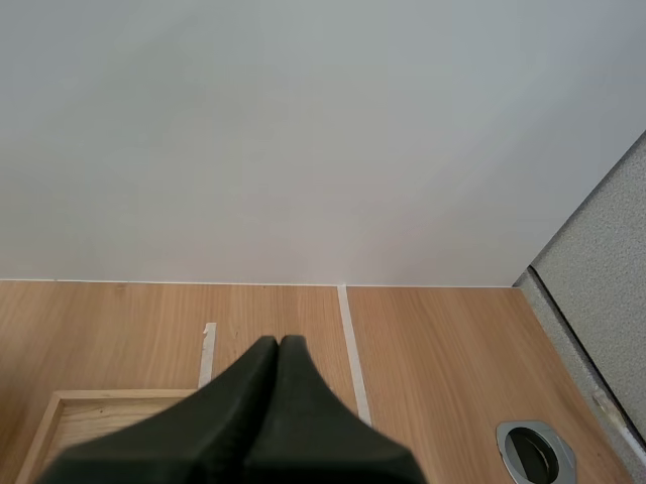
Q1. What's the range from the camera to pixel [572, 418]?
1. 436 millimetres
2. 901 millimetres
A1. 1

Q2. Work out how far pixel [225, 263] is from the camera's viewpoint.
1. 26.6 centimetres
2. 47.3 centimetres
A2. 2

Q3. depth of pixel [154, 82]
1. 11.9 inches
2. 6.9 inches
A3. 1

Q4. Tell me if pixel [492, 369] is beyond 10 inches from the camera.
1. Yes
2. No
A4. 1

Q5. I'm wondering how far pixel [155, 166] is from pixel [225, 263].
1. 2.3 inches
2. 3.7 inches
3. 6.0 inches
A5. 3

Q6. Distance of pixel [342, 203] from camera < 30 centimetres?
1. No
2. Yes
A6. 1

